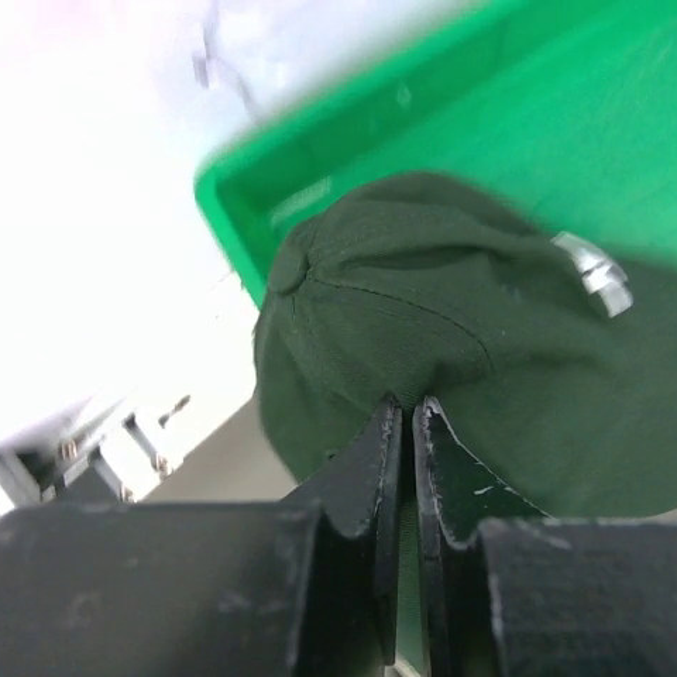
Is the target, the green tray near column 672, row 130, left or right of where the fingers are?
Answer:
right
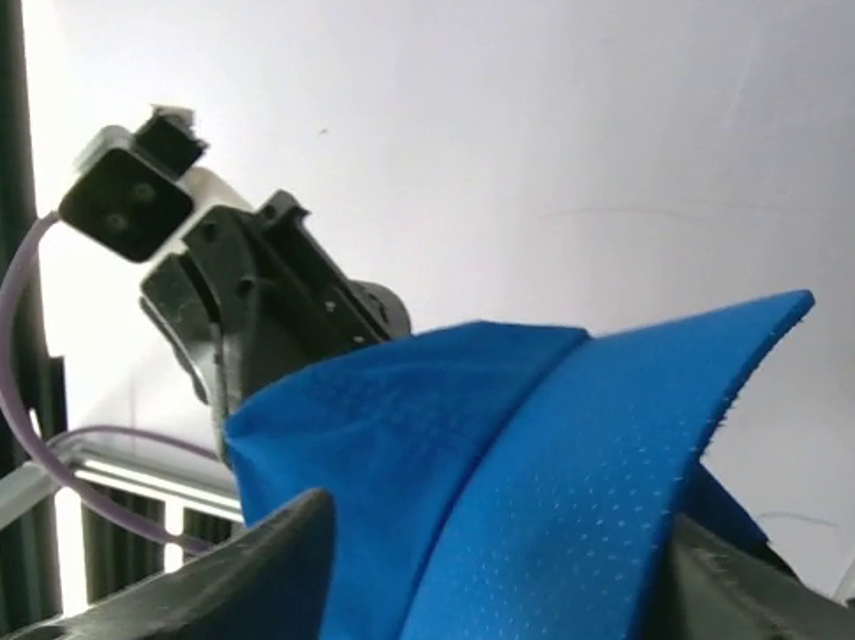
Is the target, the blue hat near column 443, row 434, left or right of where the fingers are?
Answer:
left
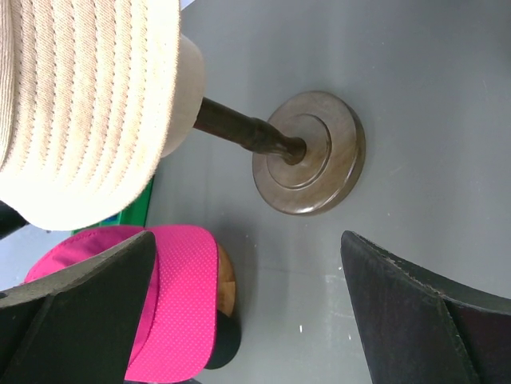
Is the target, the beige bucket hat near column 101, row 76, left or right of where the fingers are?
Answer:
left
